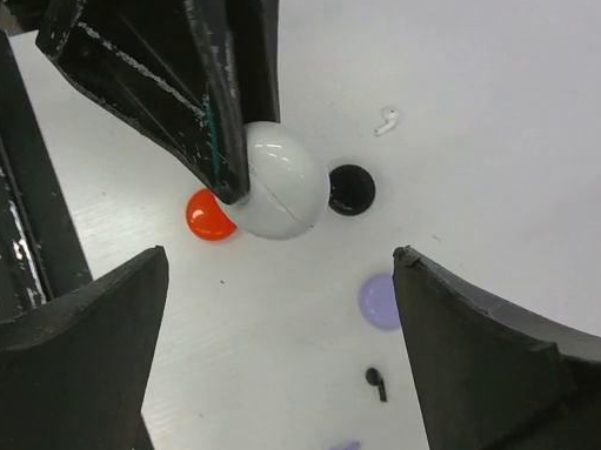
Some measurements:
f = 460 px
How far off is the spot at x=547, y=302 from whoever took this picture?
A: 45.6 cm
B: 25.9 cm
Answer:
A
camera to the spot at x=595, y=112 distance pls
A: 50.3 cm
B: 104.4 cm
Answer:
A
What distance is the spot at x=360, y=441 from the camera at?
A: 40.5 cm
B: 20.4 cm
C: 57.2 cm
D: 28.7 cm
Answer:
A
